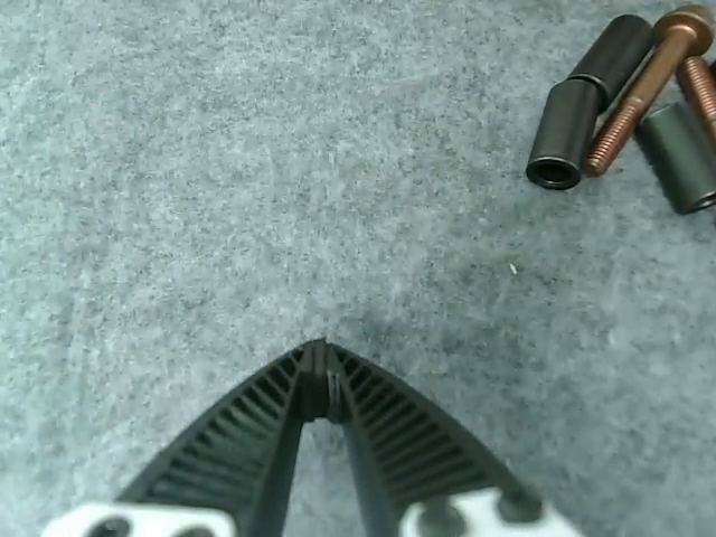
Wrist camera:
### distance from camera to the spot at (x=393, y=467)? Measure in cm.
8.6 cm

### Okay, the spot at (x=603, y=417) versus the spot at (x=709, y=114): which one's closer to the camera?
The spot at (x=603, y=417)

### The spot at (x=445, y=299) or the spot at (x=347, y=84), which one's closer?
The spot at (x=445, y=299)

### Depth estimate for the spot at (x=75, y=168), please. Measure in cm.
18.9 cm

### I'd like the distance from the camera to the spot at (x=317, y=53). Measure in cm.
20.3 cm

